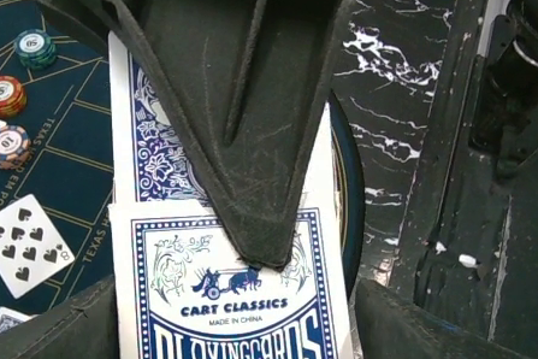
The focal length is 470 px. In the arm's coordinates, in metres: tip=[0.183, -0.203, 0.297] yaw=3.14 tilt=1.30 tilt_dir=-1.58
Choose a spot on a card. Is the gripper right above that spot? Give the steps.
Card: pixel (28, 251)
Where the gripper would land: (241, 289)
Error right in the image ≈ -0.197 m
Error up in the image ≈ 0.122 m
Image right, in the arm's axes = (cos(yaw), sin(yaw)) = (cos(3.14), sin(3.14)) = (-1.000, 0.002)
Image up, in the arm's axes = (-sin(yaw), cos(yaw)) = (-0.002, -1.000)
Move = error right · image right + error up · image up = -0.197 · (-1.000, 0.002) + 0.122 · (-0.002, -1.000) = (0.197, -0.122) m
New position = tip + move = (0.183, -0.203) + (0.197, -0.122) = (0.380, -0.325) m
Distance to move = √(0.197² + (-0.122)²) = 0.232 m
Lined up (within 0.02 m)? 0.232 ≥ 0.02, so no
